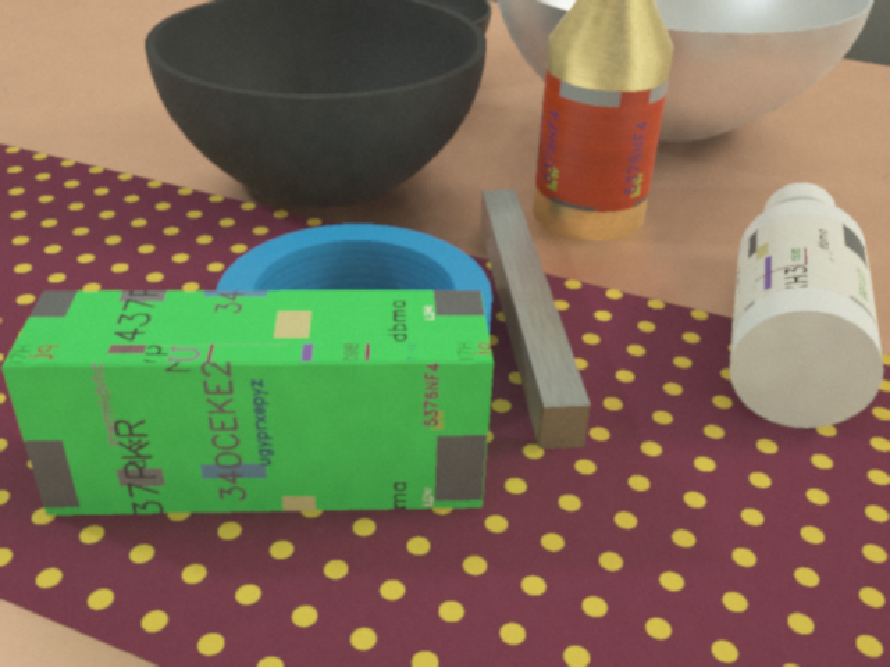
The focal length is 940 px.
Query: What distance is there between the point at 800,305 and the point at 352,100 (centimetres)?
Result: 20
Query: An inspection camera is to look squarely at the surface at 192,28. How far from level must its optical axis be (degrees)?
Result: 5
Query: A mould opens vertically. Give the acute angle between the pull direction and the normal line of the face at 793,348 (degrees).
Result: 90
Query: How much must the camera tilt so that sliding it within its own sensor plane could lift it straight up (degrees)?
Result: 35
